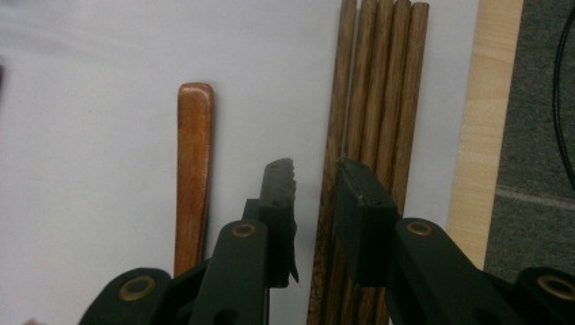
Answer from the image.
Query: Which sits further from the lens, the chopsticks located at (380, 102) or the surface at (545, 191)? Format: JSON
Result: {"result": "surface at (545, 191)"}
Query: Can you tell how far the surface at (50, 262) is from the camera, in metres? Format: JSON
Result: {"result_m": 0.135}
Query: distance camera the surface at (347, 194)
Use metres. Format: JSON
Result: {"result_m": 0.083}
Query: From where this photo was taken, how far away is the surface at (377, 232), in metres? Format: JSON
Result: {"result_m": 0.073}
